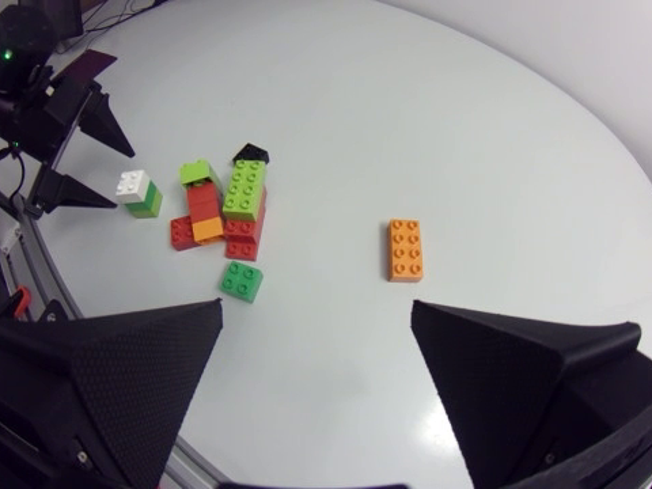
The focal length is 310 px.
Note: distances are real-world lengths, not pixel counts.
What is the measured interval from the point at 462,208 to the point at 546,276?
14.1 centimetres

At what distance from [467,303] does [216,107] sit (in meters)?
0.43

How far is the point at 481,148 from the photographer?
0.39m

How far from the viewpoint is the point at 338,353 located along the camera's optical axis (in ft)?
0.92

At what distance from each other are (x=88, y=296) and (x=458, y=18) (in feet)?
2.89

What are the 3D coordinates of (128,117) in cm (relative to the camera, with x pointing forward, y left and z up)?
(41.5, 33.7, 21.2)

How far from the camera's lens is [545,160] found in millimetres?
382

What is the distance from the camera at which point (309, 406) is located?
0.26 m

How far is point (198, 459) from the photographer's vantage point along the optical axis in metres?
0.22

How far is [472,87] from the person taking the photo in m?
0.45

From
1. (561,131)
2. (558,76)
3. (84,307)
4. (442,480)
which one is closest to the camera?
(442,480)

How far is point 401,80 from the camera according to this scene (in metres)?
0.44

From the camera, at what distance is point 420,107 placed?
41.4cm

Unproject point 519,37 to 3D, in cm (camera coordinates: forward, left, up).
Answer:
(47.4, -44.0, 45.6)

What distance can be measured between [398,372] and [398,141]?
11.10 inches

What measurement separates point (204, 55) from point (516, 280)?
637 mm

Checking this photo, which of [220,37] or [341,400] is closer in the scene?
[341,400]

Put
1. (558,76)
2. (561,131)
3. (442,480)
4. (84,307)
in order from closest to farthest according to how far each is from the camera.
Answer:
1. (442,480)
2. (84,307)
3. (561,131)
4. (558,76)

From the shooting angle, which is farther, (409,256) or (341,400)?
(409,256)

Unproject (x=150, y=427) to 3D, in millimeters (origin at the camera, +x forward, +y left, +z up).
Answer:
(60, 45, -48)

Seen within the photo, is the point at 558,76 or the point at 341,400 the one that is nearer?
the point at 341,400

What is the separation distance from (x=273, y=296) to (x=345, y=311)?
2.84 inches

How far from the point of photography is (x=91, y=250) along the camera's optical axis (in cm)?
31.7
